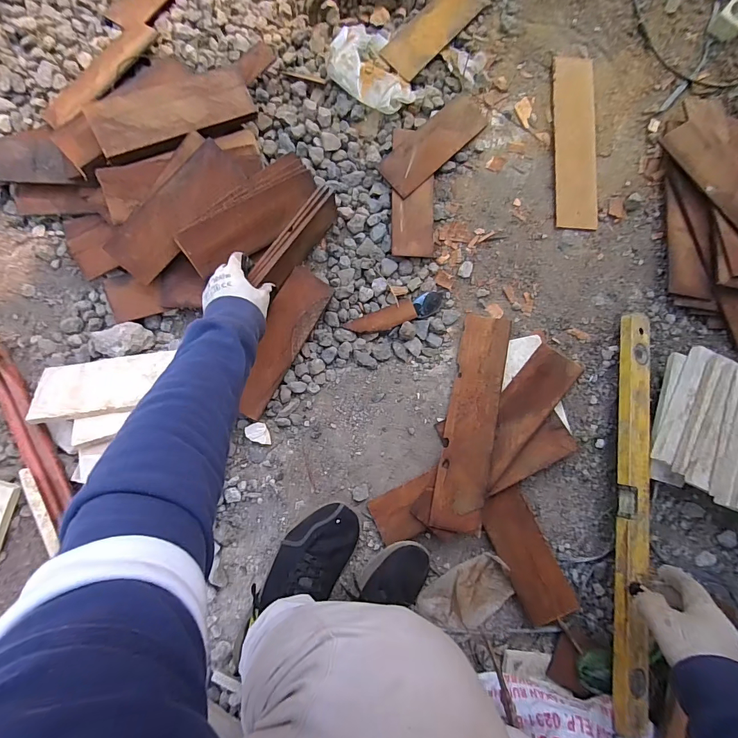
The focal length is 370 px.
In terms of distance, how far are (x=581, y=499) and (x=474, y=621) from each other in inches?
10.25

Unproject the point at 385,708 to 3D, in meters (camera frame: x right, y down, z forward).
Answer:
(0.008, 0.175, 0.192)

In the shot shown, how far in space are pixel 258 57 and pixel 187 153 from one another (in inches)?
8.74

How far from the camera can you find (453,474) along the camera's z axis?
591mm

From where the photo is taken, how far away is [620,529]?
56.1 centimetres

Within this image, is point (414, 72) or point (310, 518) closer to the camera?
point (310, 518)

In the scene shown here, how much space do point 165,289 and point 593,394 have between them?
0.748 metres

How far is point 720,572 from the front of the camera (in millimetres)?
594

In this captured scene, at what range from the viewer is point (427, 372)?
0.653 meters

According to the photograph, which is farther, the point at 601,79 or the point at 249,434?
the point at 601,79

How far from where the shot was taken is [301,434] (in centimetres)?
62.5

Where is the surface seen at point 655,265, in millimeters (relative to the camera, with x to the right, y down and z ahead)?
(536, -194, 696)

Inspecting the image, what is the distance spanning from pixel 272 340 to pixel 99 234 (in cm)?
33.8

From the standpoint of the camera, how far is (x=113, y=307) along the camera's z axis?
0.616 meters

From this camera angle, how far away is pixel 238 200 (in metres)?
0.595

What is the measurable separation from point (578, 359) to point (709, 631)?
0.396 metres

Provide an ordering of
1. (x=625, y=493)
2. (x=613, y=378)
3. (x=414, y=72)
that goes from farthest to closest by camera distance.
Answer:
(x=414, y=72) → (x=613, y=378) → (x=625, y=493)

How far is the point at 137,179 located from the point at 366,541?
2.212ft

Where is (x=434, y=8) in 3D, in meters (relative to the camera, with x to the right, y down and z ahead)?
(0.129, -0.716, 0.738)

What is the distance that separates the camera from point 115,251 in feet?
1.899

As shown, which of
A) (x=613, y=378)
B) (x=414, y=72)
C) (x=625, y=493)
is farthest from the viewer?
(x=414, y=72)

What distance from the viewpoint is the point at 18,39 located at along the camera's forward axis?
2.155 ft

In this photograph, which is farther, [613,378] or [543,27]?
[543,27]
